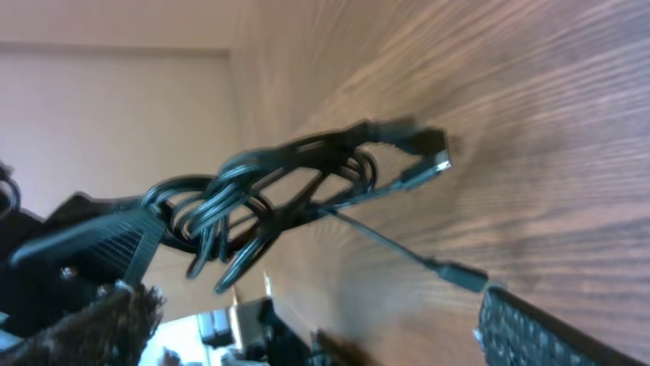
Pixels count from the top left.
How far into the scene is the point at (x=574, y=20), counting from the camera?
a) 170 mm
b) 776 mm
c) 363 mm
a) 170 mm
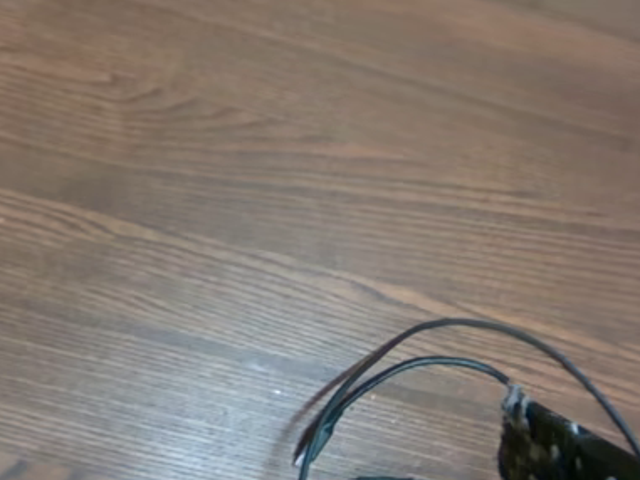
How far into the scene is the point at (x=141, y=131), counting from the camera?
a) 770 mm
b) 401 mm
b) 401 mm
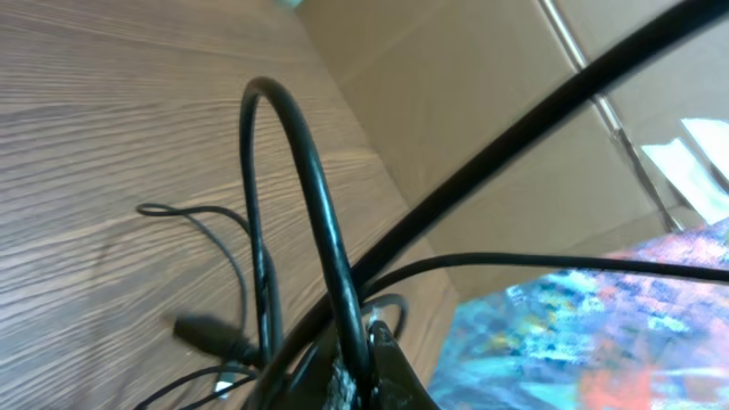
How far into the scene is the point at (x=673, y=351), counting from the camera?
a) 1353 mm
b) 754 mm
b) 754 mm
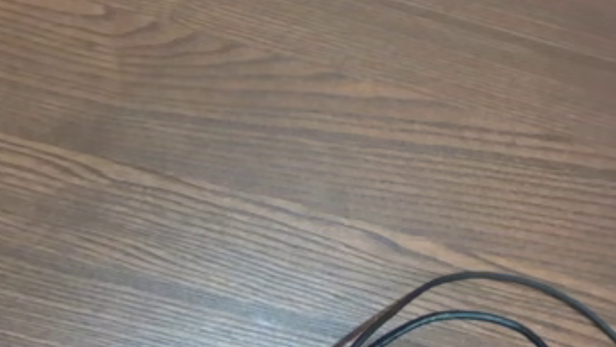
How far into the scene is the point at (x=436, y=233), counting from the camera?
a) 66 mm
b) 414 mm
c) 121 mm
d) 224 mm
b) 414 mm
